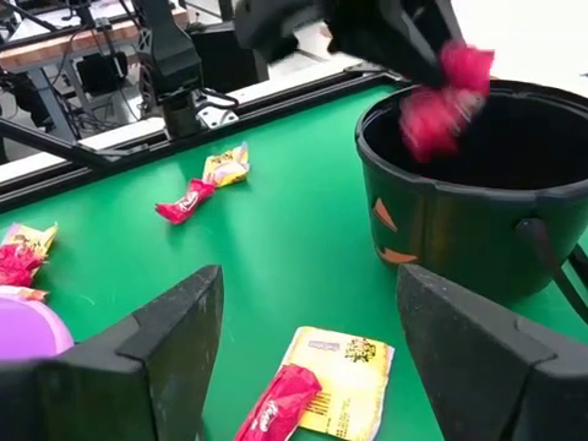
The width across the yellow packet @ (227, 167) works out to 6.6cm.
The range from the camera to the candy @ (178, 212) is 47.5cm.
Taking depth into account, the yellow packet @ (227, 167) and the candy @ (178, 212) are 9.9cm apart.
